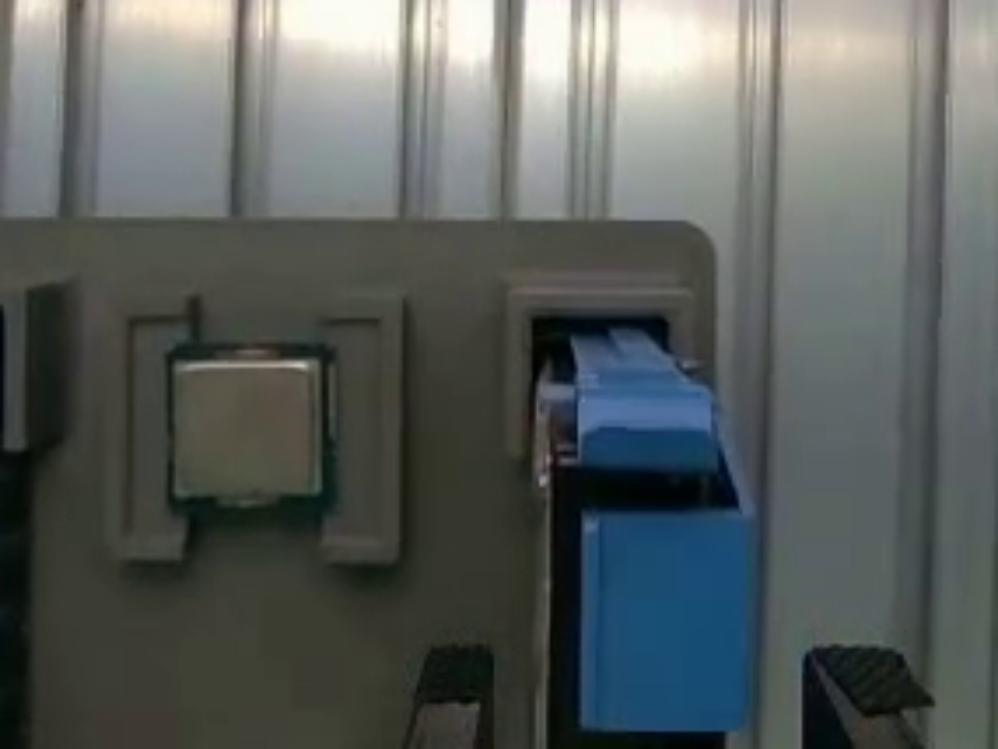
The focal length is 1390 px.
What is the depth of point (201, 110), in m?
0.33
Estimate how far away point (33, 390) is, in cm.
29.7
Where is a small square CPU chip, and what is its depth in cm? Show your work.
Location: (250, 432)
Endpoints: (169, 427), (327, 427)
Apparent size = 327 - 169 = 158 px
Physical size ≈ 3.4 cm
Distance = focal length · physical size / apparent size = 1390 · 3.4 / 158 = 29.9 cm
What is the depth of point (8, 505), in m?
0.30
